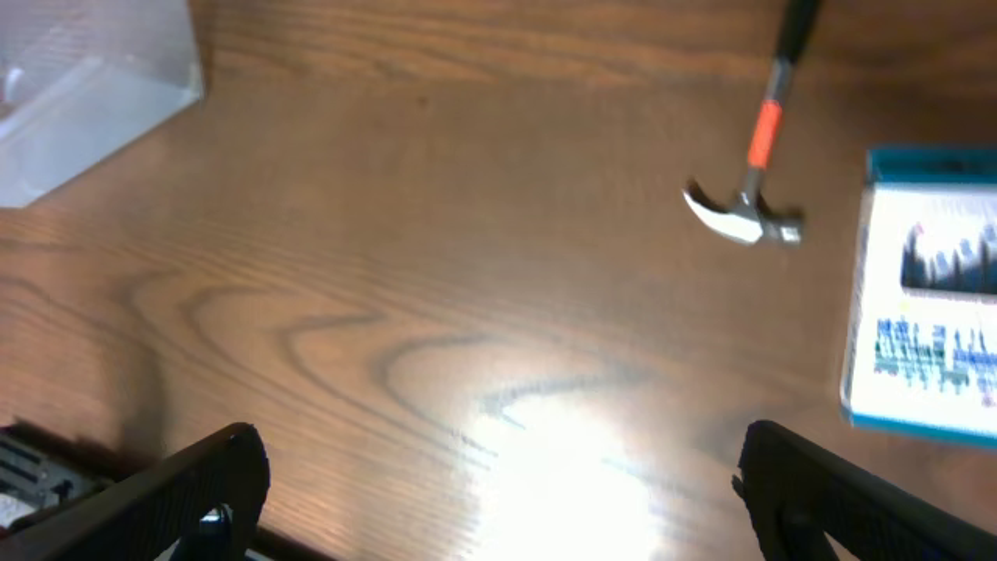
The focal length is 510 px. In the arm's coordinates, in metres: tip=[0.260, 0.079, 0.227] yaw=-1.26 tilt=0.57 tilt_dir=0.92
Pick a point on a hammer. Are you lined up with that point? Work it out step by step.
Hammer: at (742, 223)
Spot straight below the gripper: (627, 345)
Error right in the image ≈ 0.066 m
Error up in the image ≈ 0.073 m
Image right, in the arm's axes = (cos(yaw), sin(yaw)) = (cos(-1.26), sin(-1.26)) = (0.306, -0.952)
Image up, in the arm's axes = (-sin(yaw), cos(yaw)) = (0.952, 0.306)
Move = error right · image right + error up · image up = 0.066 · (0.306, -0.952) + 0.073 · (0.952, 0.306) = (0.090, -0.040) m
Goal = tip + move = (0.260, 0.079) + (0.090, -0.040) = (0.350, 0.039) m
Length of the move = √(0.090² + (-0.040)²) = 0.098 m
Lined up (within 0.02 m)? 0.098 ≥ 0.02, so no
